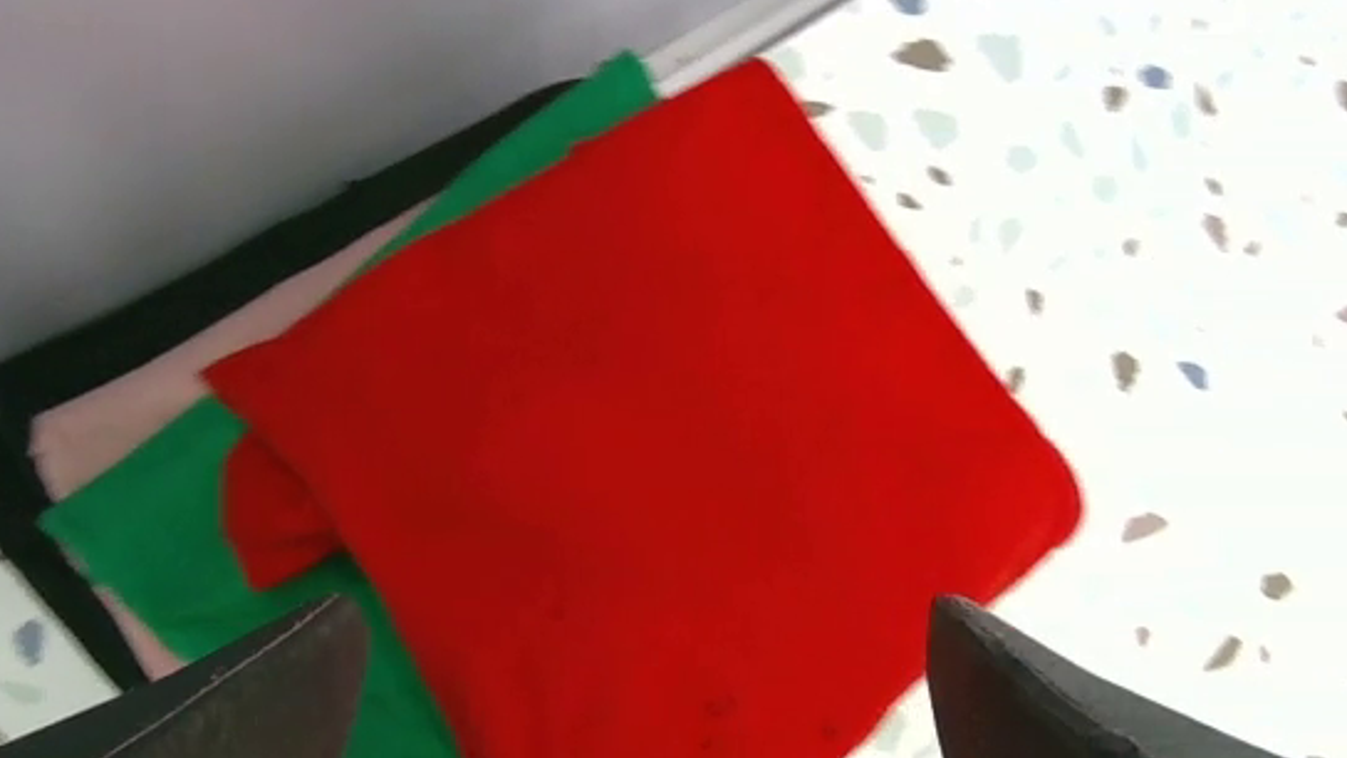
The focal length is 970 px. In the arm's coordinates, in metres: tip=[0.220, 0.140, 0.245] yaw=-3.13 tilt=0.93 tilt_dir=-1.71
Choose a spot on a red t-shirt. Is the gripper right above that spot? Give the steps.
Red t-shirt: pixel (654, 489)
Spot straight below the gripper: (565, 575)
Error right in the image ≈ 0.026 m
Error up in the image ≈ 0.025 m
Image right, in the arm's axes = (cos(yaw), sin(yaw)) = (cos(-3.13), sin(-3.13)) = (-1.000, -0.012)
Image up, in the arm's axes = (-sin(yaw), cos(yaw)) = (0.012, -1.000)
Move = error right × image right + error up × image up = 0.026 × (-1.000, -0.012) + 0.025 × (0.012, -1.000) = (-0.026, -0.025) m
New position = tip + move = (0.220, 0.140) + (-0.026, -0.025) = (0.194, 0.115) m
Length of the move = √((-0.026)² + (-0.025)²) = 0.036 m
Lined up (within 0.02 m)? 0.036 ≥ 0.02, so no
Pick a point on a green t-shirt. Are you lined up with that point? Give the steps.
Green t-shirt: pixel (172, 536)
Spot straight below the gripper: (565, 575)
Error right in the image ≈ -0.108 m
Error up in the image ≈ 0.010 m
Image right, in the arm's axes = (cos(yaw), sin(yaw)) = (cos(-3.13), sin(-3.13)) = (-1.000, -0.012)
Image up, in the arm's axes = (-sin(yaw), cos(yaw)) = (0.012, -1.000)
Move = error right × image right + error up × image up = -0.108 × (-1.000, -0.012) + 0.010 × (0.012, -1.000) = (0.108, -0.009) m
New position = tip + move = (0.220, 0.140) + (0.108, -0.009) = (0.328, 0.131) m
Length of the move = √(0.108² + (-0.009)²) = 0.108 m
Lined up (within 0.02 m)? 0.108 ≥ 0.02, so no
